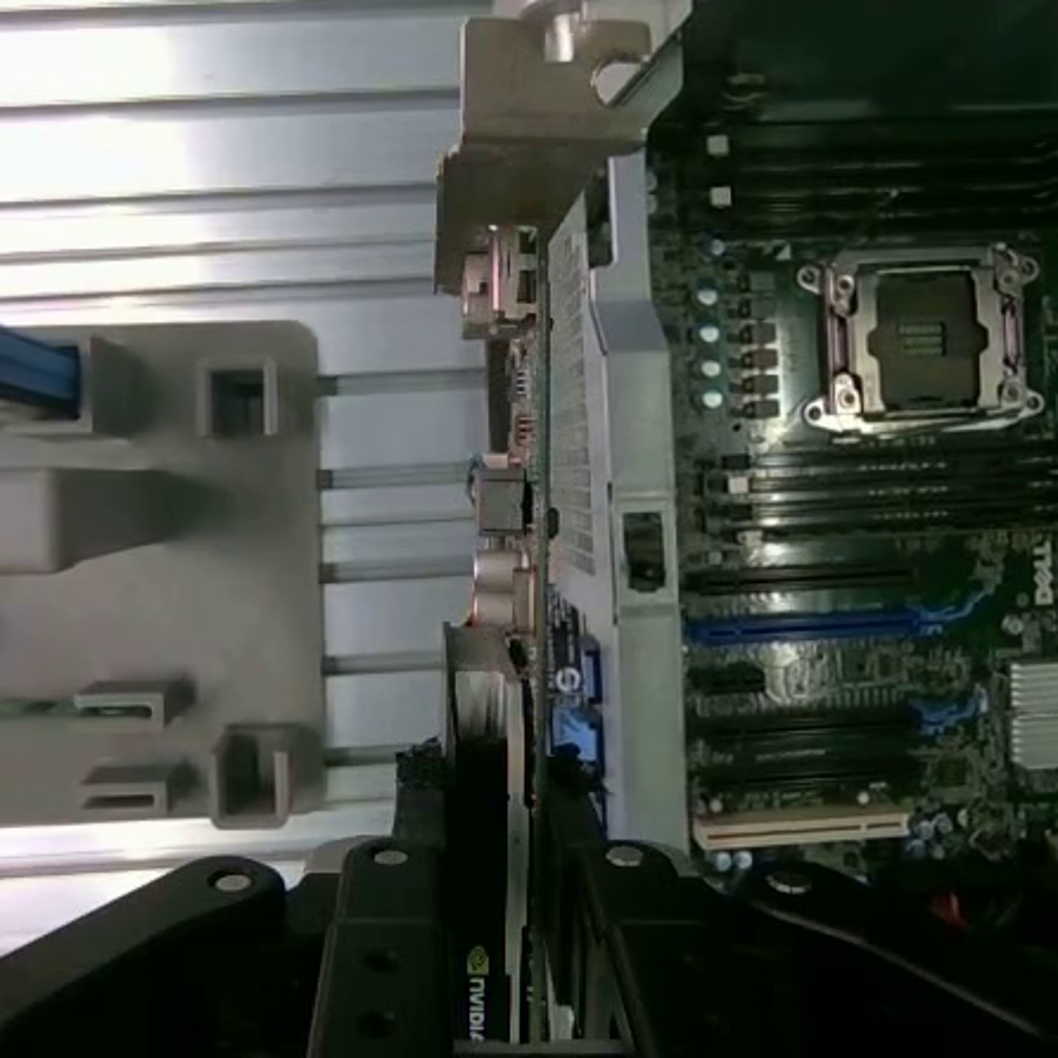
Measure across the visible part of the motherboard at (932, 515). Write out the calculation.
True size: about 30.1 cm
Endpoints: (928, 126), (936, 859)
Apparent size = sqrt((936 - 928)^2 + (859 - 126)^2) = 733 px
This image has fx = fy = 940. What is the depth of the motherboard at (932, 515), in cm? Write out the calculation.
Distance = focal length * true size / apparent size = 940 * 30.1 / 733 = 38.6 cm
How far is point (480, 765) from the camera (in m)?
0.14
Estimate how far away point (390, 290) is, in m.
0.40
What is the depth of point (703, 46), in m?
0.30
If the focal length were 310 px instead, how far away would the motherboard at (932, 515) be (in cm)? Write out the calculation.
Distance = focal length * true size / apparent size = 310 * 30.1 / 733 = 12.7 cm
